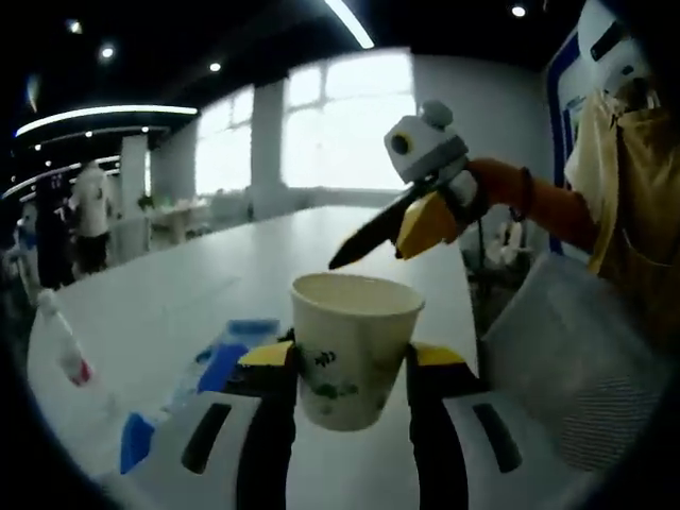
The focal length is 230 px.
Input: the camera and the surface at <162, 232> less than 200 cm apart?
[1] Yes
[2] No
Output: 2
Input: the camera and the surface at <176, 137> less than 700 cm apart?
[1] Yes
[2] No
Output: 1
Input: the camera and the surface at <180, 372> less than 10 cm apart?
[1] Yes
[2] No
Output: 2
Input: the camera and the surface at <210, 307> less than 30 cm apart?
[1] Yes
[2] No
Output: 2
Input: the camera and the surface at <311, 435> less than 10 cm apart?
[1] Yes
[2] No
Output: 2
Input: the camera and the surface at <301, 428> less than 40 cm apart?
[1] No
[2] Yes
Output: 2
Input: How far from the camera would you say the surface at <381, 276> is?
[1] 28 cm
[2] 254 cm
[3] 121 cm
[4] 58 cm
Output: 4
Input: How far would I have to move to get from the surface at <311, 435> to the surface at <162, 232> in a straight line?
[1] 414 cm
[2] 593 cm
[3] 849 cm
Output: 1
